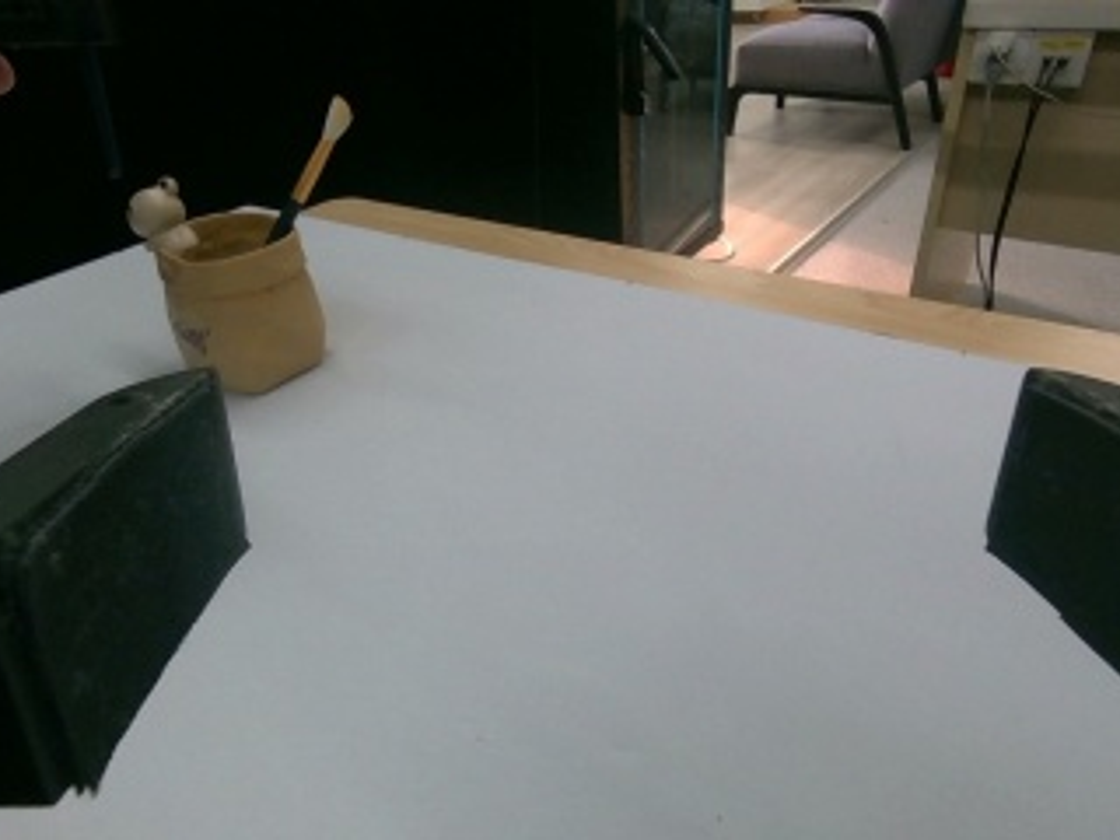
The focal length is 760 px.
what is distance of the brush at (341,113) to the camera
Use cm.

37.6 cm.

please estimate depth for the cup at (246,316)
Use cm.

38.0 cm.

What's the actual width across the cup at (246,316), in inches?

2.8 in.

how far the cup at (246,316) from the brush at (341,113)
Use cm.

11.1 cm.

